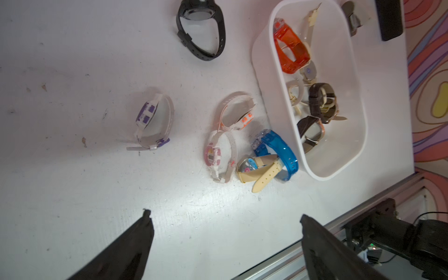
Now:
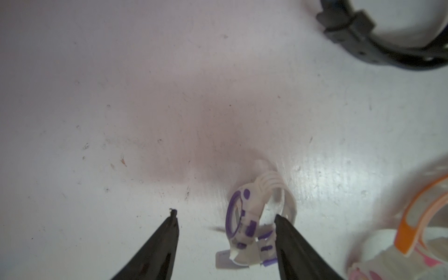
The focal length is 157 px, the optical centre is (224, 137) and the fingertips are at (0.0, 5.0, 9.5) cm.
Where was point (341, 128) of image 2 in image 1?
[192, 82]
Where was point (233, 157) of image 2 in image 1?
[141, 91]
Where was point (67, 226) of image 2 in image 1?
out of view
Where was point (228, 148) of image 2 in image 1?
[138, 85]
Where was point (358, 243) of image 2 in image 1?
[206, 138]
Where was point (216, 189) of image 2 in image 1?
[128, 112]
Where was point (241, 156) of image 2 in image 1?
[146, 90]
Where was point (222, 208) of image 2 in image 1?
[131, 125]
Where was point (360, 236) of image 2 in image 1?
[207, 135]
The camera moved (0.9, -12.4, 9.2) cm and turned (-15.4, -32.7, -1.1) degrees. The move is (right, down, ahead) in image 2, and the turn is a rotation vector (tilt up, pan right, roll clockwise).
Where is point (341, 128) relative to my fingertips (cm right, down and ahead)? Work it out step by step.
Match in image 1: (192, 82)
Lens distortion: small, but non-square pixels can throw off triangulation
Depth ≈ 9.1 cm
Right of the camera = (x − centre x) × depth ÷ focal length = (341 − 224) × 9.1 ÷ 157 = 6.8 cm
Down from the camera = (y − centre y) × depth ÷ focal length = (128 − 137) × 9.1 ÷ 157 = -0.5 cm
From the fingertips = (right, down, depth) − fingertips = (6.8, -0.5, 9.1) − (0.0, 5.0, 9.5) = (6.8, -5.5, -0.4) cm
Would the fingertips close on that exact spot? no
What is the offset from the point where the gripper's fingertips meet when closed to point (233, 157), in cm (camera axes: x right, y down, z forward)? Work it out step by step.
Match in image 1: (141, 91)
Lens distortion: small
Corrected for the turn = (141, 91) rotated by (15.4, 32.7, 1.1) degrees = (236, 48)
Disparity in y = 48 − 157 = -109 px
Pixels from centre = 48 − 137 = -89 px
Depth = (focal length × move down − pixels from centre × move ahead) ÷ disparity = (157 × (-12.4) − (-89) × 9.2) ÷ (-109) = (-1946.8 − (-818.8)) ÷ (-109) = -1128 ÷ (-109) = 10.3 cm
Right of the camera = (x − centre x) × depth ÷ focal length = (233 − 224) × 10.3 ÷ 157 = 0.6 cm
Down from the camera = (y − centre y) × depth ÷ focal length = (157 − 137) × 10.3 ÷ 157 = 1.3 cm
From the fingertips = (right, down, depth) − fingertips = (0.6, 1.3, 10.3) − (0.0, 5.0, 9.5) = (0.6, -3.7, 0.8) cm
Would the fingertips close on that exact spot? no
